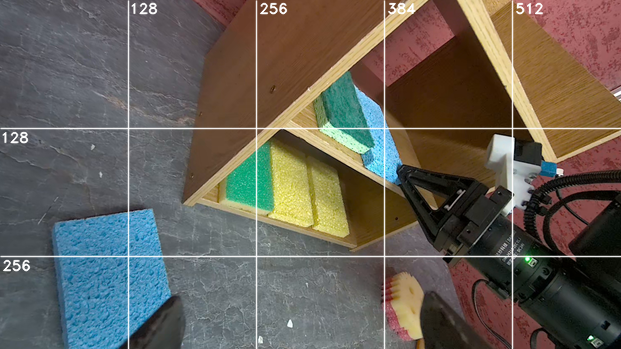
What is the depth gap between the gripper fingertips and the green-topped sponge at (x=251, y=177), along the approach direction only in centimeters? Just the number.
25.3
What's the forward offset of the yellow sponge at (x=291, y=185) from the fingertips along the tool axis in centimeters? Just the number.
29.5
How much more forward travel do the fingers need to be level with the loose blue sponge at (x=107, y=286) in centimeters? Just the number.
10.0
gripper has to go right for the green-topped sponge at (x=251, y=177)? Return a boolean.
False
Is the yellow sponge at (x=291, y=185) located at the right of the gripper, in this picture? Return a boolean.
False
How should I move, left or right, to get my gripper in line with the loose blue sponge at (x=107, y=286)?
left
